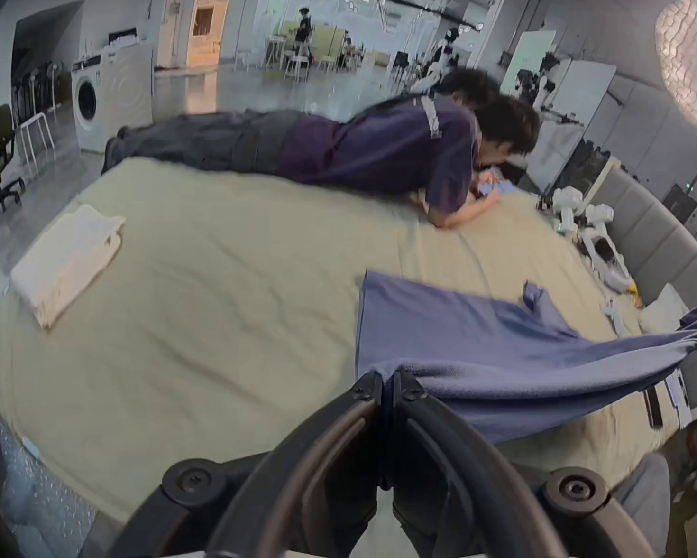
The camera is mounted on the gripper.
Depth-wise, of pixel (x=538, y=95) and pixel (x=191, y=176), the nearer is pixel (x=191, y=176).
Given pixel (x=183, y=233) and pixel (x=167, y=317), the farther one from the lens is pixel (x=183, y=233).
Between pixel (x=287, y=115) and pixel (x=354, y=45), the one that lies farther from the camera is pixel (x=354, y=45).
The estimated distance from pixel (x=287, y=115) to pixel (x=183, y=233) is 432 millimetres.
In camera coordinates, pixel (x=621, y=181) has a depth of 729 millimetres.
